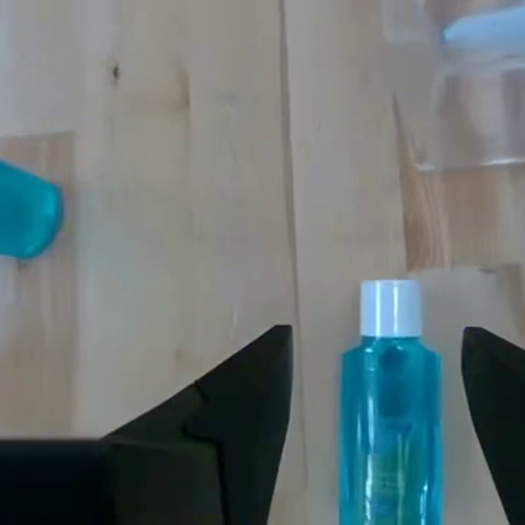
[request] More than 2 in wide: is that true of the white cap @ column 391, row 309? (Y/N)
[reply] N
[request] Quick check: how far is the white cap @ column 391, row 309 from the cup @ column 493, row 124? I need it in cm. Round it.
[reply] roughly 9 cm
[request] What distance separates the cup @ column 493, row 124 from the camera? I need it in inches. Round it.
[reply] roughly 7 in
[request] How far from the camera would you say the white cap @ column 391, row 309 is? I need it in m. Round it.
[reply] roughly 0.16 m
